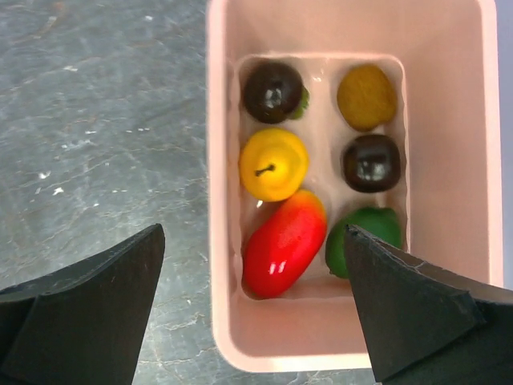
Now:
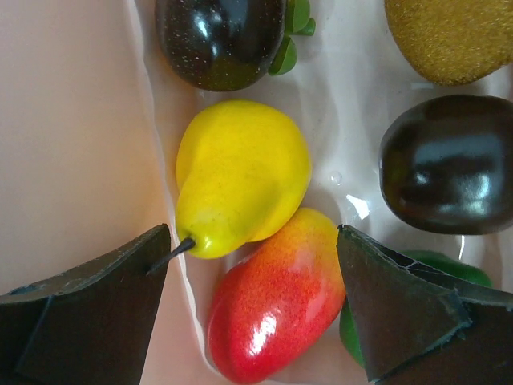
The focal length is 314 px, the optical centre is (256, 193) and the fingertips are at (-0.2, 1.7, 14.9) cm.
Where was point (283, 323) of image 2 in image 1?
[293, 249]
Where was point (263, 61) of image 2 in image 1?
[291, 112]
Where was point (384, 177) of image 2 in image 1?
[344, 166]
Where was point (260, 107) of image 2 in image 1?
[287, 132]
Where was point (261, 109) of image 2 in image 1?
[288, 133]
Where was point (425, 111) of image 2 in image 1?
[356, 140]
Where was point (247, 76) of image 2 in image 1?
[282, 118]
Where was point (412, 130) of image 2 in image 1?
[353, 146]
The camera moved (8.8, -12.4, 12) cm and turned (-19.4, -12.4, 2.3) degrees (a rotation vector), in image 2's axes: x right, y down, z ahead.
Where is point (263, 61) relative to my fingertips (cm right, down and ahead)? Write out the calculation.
Same point in image 1: (291, 112)
Lens distortion: small
Without the rotation = (291, 112) rotated by (19.4, 12.4, -2.3) degrees = (369, -30)
Parallax in x = 369 - 263 = 106 px
Pixels from centre = 369 - 256 = 113 px
Depth = (focal length * move right - pixels from centre * move ahead) / parallax = (314 * 8.8 - 113 * 12) / 106 = (2763.2 - 1356) / 106 = 1407.2 / 106 = 13.3 cm
Right of the camera = (x - centre x) * depth / focal length = (263 - 256) * 13.3 / 314 = 0.3 cm
Down from the camera = (y - centre y) * depth / focal length = (61 - 193) * 13.3 / 314 = -5.6 cm
Offset = (right, down, depth) - fingertips = (0.3, -5.6, 13.3) - (-0.2, 1.7, 14.9) = (0.5, -7.3, -1.6) cm
Between the fingers? no
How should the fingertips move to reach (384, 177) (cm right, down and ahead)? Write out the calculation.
Same point in image 1: (344, 166)
Lens distortion: small
Without the rotation = (344, 166) rotated by (19.4, 12.4, -2.3) degrees = (434, 36)
Parallax in y = 36 - 177 = -141 px
Pixels from centre = 36 - 193 = -157 px
Depth = (focal length * move down - pixels from centre * move ahead) / parallax = (314 * (-12.4) - (-157) * 12) / (-141) = (-3893.6 - (-1884)) / (-141) = -2009.6 / (-141) = 14.3 cm
Right of the camera = (x - centre x) * depth / focal length = (384 - 256) * 14.3 / 314 = 5.8 cm
Down from the camera = (y - centre y) * depth / focal length = (177 - 193) * 14.3 / 314 = -0.7 cm
Offset = (right, down, depth) - fingertips = (5.8, -0.7, 14.3) - (-0.2, 1.7, 14.9) = (6.0, -2.4, -0.6) cm
Between the fingers? no
